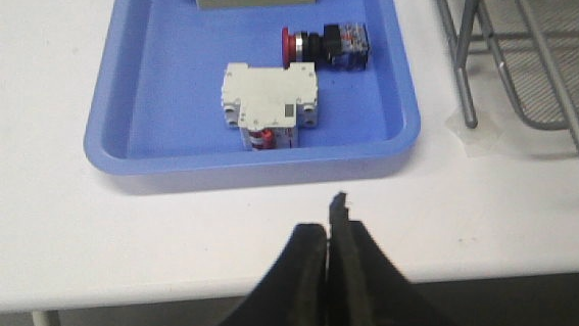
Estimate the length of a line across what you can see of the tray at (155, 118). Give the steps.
Actual span ≈ 25.7 cm
Edges: (105, 53), (403, 48)
Apparent span = √((403 - 105)² + (53 - 48)²) = 298 px
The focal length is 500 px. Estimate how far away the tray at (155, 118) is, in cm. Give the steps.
Depth = focal length × actual span / apparent span = 500 × 25.7 / 298 = 43.1 cm
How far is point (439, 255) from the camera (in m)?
0.365
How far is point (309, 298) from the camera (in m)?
0.084
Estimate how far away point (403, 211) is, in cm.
38.5
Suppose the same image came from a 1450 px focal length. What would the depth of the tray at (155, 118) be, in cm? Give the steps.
Depth = focal length × actual span / apparent span = 1450 × 25.7 / 298 = 125.1 cm
